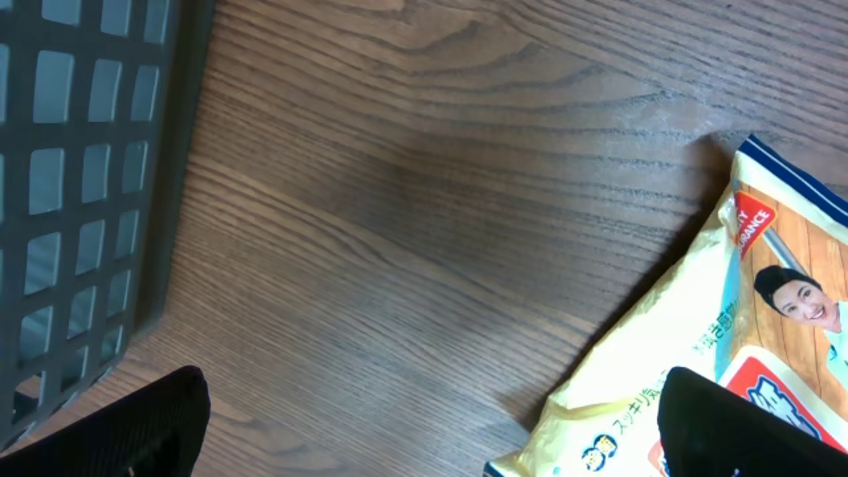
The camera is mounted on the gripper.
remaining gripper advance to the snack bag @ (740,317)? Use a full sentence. In the gripper's forward direction, the gap from the tips to the snack bag measures 78 mm.
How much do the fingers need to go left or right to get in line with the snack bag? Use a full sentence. Measured left/right from the fingertips, the snack bag sits 135 mm right.
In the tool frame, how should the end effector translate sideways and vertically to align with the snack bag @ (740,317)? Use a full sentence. To line the gripper up with the snack bag @ (740,317) in its own frame, it should move 135 mm right and 37 mm down.
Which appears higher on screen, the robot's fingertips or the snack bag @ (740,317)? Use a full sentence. The snack bag @ (740,317) is higher in the picture.
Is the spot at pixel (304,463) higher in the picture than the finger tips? No.
